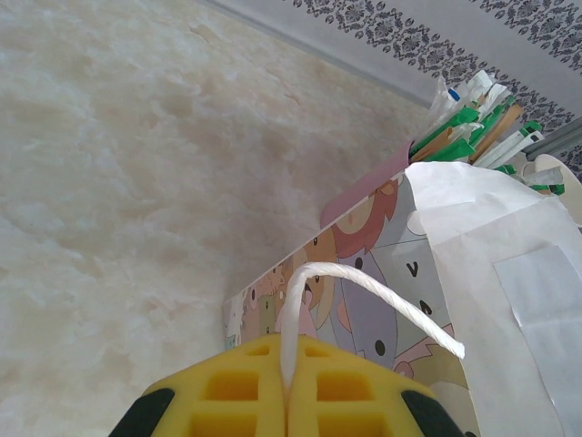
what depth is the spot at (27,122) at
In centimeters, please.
34.6 centimeters

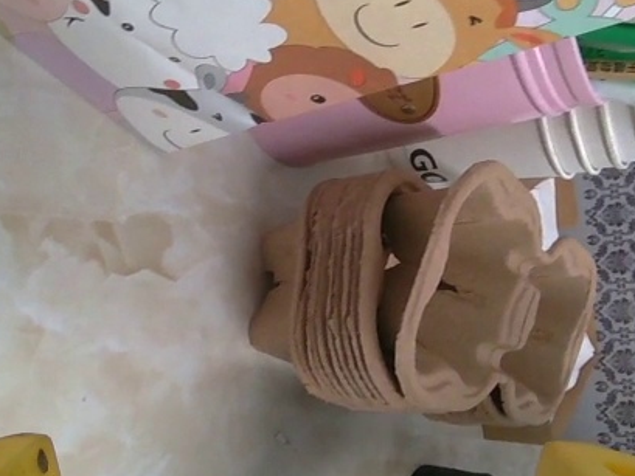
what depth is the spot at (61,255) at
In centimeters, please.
21.6 centimeters

